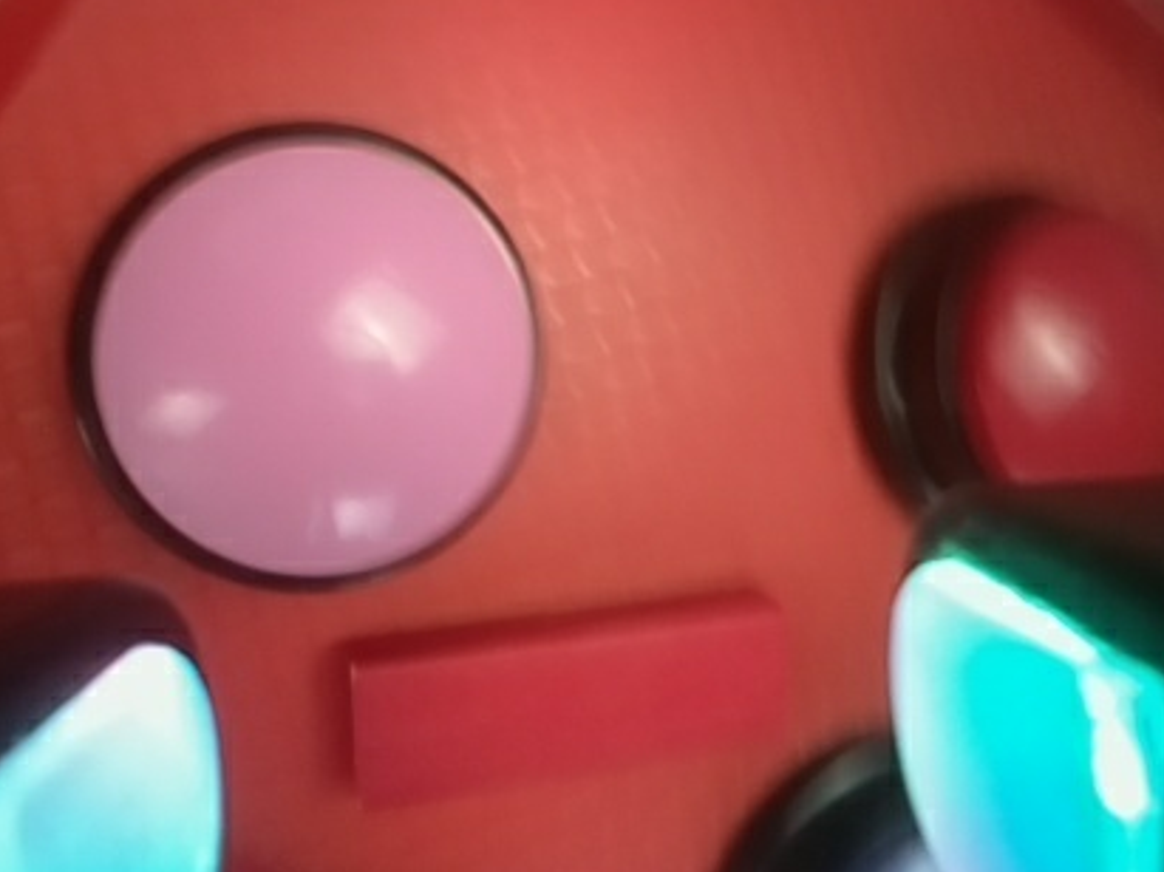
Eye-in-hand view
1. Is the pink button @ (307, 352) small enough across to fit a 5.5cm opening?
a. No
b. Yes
a
